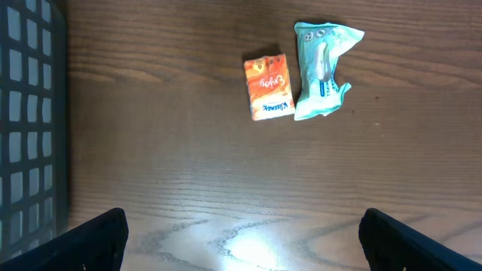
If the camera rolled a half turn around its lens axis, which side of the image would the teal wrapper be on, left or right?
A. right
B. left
B.
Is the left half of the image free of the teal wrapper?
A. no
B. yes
B.
